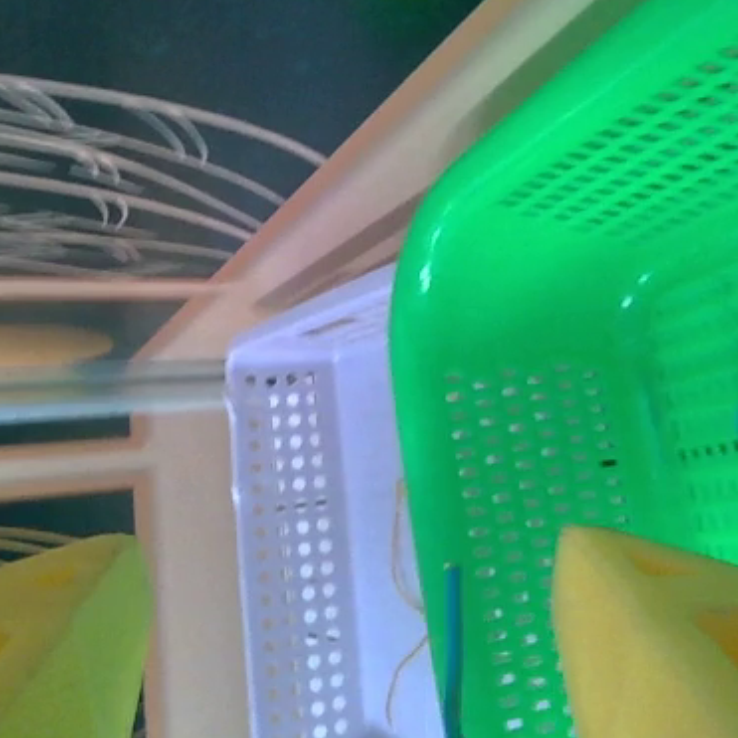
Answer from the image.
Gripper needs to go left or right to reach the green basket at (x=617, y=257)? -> right
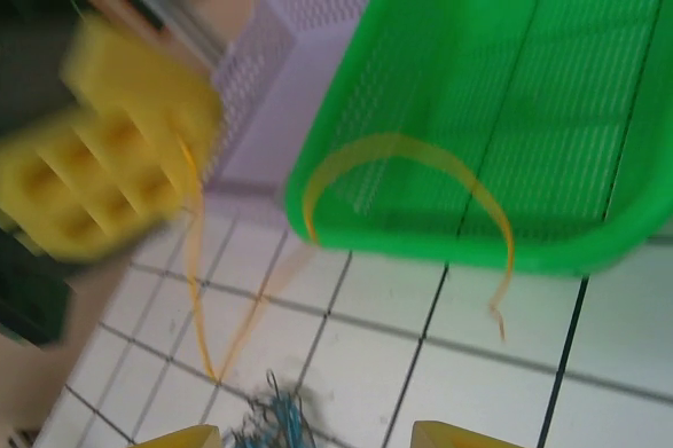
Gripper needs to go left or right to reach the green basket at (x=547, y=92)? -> right
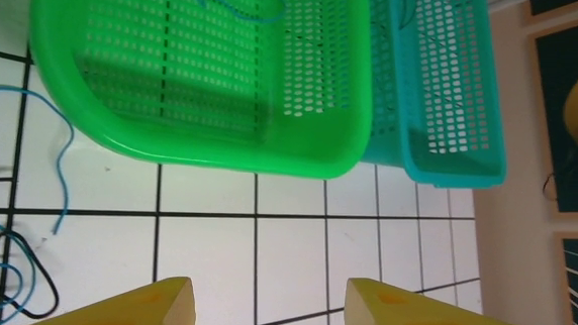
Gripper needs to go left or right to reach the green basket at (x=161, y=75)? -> left
